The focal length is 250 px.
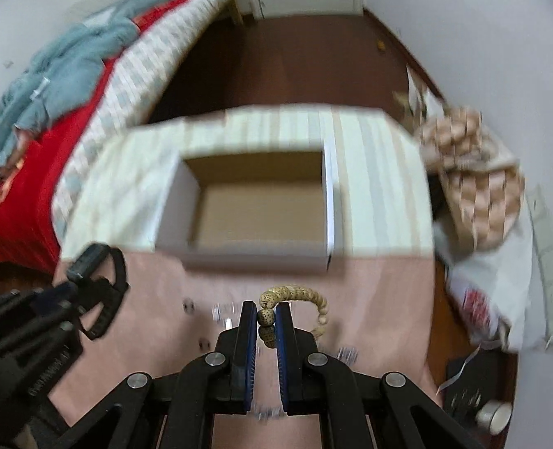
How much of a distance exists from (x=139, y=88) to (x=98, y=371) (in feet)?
2.142

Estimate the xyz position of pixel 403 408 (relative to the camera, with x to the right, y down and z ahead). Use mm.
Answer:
(35, 48, 48)

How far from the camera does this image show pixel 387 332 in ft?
0.779

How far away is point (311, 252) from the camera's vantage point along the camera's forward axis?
227 millimetres

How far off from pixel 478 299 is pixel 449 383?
10.54 inches

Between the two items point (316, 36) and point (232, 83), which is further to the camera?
point (316, 36)

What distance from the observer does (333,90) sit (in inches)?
41.95

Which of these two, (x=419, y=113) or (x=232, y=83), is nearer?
(x=419, y=113)

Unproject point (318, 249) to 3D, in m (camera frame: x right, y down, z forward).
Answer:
(0.037, 0.022, 0.220)

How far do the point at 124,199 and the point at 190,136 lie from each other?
0.497ft

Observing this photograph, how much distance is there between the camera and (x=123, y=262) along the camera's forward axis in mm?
170

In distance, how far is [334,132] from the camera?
1.169 ft

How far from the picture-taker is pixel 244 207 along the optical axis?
1.061 ft

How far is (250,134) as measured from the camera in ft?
1.234

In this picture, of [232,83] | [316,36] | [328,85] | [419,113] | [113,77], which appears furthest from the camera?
[316,36]

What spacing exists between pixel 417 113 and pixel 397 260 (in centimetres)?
65.1

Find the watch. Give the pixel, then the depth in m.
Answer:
(96, 265), 0.140 m

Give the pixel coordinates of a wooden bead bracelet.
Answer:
(300, 293)

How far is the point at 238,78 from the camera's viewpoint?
3.956ft
